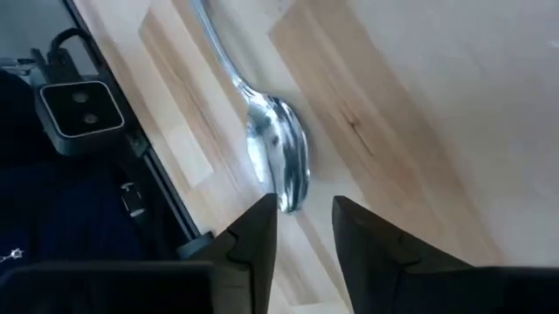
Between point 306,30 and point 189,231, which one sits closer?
point 306,30

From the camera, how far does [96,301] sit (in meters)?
0.035

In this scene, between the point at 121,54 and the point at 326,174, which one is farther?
the point at 121,54

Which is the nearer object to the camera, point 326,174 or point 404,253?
point 404,253

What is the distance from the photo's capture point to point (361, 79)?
11.6 cm

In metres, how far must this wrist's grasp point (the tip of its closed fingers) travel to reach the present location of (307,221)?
0.049

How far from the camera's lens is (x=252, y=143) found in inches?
5.68

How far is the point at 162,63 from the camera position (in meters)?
0.189

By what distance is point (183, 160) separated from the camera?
20.8 cm

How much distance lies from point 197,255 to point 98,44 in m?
0.245

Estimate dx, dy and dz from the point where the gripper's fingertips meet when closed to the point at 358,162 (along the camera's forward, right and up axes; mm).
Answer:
(18, 25, 16)

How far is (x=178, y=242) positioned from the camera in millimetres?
244

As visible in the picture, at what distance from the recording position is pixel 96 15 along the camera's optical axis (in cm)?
22.2

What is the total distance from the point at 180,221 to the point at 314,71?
6.86 inches

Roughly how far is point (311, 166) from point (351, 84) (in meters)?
0.045

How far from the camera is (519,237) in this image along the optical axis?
99 millimetres

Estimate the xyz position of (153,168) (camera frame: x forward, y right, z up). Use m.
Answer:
(0.239, -0.106, -0.009)

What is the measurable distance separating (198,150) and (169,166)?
4.2 cm

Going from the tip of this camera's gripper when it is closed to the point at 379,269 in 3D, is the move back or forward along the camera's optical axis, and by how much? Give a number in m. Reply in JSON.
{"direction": "back", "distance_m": 0.042}

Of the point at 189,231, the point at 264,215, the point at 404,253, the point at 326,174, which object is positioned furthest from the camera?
the point at 189,231

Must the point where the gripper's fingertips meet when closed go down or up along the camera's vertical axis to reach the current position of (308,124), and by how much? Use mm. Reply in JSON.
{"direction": "up", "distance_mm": 35}

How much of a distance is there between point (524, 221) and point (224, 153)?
0.481 feet

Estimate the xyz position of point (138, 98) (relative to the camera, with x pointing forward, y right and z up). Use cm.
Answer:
(22.1, -11.0, 4.7)

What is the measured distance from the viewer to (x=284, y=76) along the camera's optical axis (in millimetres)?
137

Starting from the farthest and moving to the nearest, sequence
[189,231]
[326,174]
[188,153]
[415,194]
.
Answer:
1. [189,231]
2. [188,153]
3. [326,174]
4. [415,194]

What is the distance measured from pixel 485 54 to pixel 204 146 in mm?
154

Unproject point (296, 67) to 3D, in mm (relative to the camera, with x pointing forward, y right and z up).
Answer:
(132, 8, 42)
